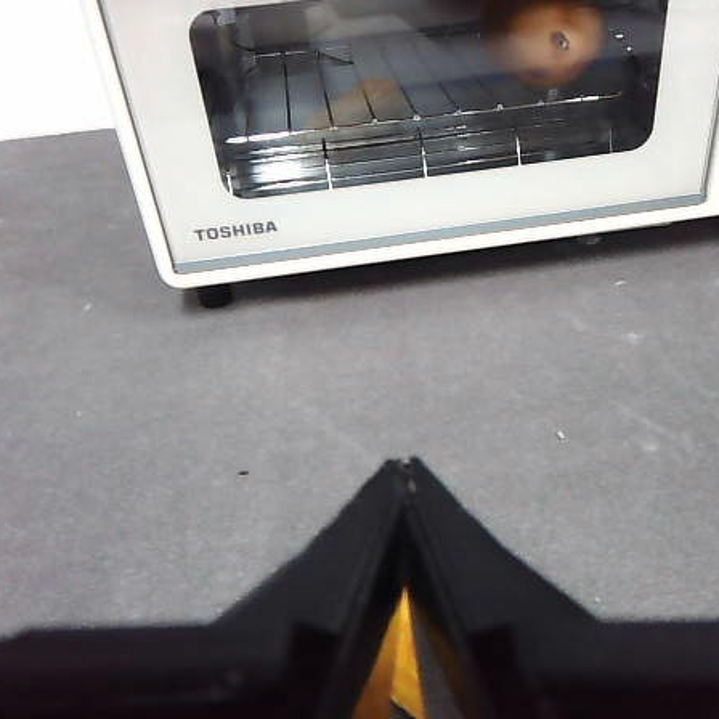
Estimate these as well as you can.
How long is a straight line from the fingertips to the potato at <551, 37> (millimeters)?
291

